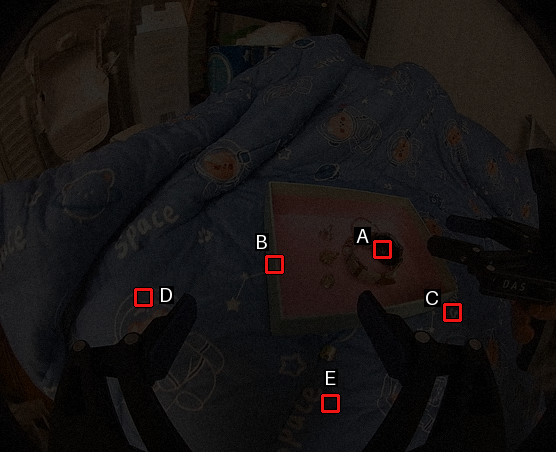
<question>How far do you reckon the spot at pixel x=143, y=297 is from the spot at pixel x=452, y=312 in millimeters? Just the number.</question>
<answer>348</answer>
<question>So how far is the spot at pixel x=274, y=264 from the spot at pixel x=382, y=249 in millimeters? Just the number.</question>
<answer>137</answer>
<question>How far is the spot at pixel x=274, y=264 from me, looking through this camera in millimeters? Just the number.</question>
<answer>162</answer>
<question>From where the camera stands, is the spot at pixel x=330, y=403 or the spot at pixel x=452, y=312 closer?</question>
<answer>spot at pixel x=330, y=403</answer>
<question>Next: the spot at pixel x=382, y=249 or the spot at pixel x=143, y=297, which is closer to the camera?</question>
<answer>spot at pixel x=143, y=297</answer>
